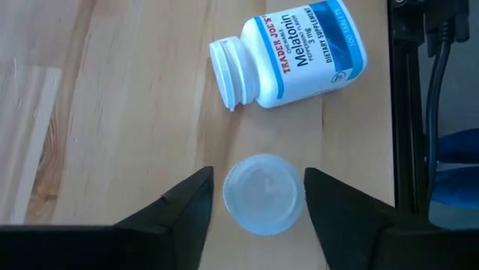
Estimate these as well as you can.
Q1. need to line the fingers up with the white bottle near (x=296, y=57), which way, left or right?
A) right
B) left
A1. A

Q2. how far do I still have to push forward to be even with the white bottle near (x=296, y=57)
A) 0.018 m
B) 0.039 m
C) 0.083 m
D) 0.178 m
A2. B

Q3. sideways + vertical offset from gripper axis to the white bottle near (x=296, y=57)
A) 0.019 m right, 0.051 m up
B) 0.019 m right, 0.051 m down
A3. A

